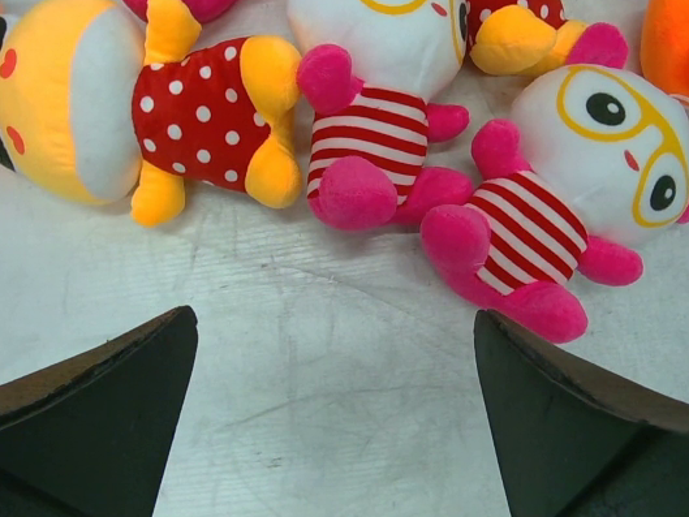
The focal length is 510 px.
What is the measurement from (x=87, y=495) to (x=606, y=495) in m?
0.085

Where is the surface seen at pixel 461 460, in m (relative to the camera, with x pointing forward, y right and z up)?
(0.342, 0.079, -0.136)

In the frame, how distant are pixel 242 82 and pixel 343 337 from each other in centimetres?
17.3

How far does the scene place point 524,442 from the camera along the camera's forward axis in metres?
0.106

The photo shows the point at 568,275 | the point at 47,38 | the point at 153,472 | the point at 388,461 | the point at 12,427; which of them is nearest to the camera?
the point at 12,427

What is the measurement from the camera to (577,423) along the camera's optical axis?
0.080 metres

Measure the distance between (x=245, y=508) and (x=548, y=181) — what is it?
28.0cm

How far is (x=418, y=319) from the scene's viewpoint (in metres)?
0.350

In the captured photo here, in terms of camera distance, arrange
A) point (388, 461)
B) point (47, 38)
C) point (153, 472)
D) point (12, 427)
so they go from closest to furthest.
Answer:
1. point (12, 427)
2. point (153, 472)
3. point (47, 38)
4. point (388, 461)

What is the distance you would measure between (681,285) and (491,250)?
17.1 cm

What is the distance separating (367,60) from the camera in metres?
0.276

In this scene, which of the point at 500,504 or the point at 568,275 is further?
the point at 500,504

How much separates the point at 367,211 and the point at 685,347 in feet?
0.866

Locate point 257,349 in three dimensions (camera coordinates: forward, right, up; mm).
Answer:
(344, -58, -61)

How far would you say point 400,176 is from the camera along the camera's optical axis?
29.7 cm

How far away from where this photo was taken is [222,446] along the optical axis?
0.337m

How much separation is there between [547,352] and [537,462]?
0.072ft

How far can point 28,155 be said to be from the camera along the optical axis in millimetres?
290

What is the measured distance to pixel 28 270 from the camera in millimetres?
342

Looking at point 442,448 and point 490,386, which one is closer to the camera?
point 490,386

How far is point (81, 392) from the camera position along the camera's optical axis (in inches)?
3.45

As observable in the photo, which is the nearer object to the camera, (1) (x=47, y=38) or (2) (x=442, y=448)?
(1) (x=47, y=38)

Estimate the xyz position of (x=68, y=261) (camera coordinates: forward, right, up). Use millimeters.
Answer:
(344, -185, -2)
